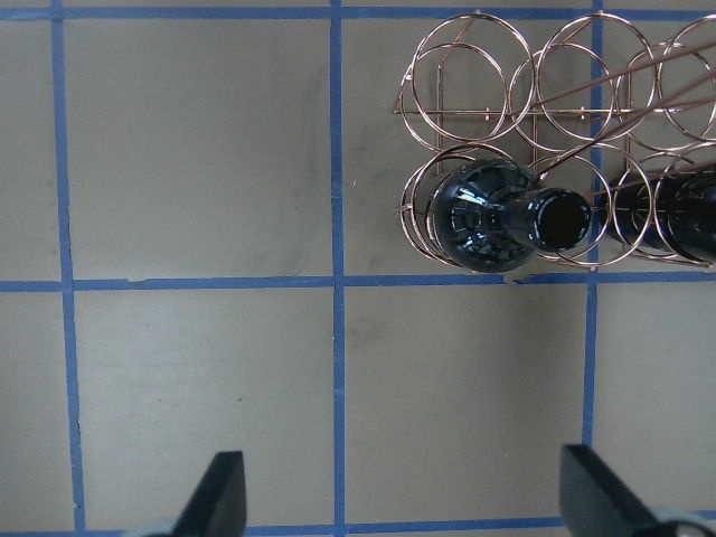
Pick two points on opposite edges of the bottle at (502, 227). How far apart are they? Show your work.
Actual size ≈ 6.6 cm
Opposite edges: (481, 271), (530, 172)
Apparent size = √((530 − 481)² + (271 − 172)²) = 110 px
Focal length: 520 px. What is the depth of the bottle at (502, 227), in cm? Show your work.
Distance = focal length × actual size / apparent size = 520 × 6.6 / 110 = 31.2 cm
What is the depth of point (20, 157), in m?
0.456
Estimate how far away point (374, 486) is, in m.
0.492
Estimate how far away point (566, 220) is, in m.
0.222
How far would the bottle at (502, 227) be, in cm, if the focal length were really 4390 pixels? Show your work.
Distance = focal length × actual size / apparent size = 4390 × 6.6 / 110 = 263.4 cm
